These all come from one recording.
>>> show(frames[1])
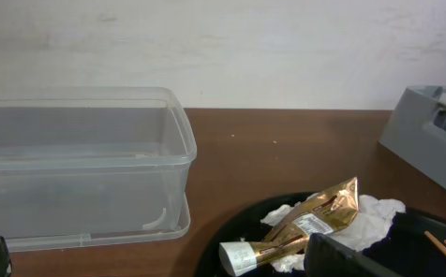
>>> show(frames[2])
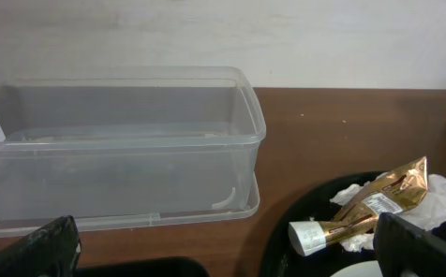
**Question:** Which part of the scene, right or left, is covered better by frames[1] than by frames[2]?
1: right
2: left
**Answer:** 1

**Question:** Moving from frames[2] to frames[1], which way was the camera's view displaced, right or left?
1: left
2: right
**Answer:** 2

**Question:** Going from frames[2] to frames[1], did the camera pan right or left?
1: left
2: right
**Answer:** 2

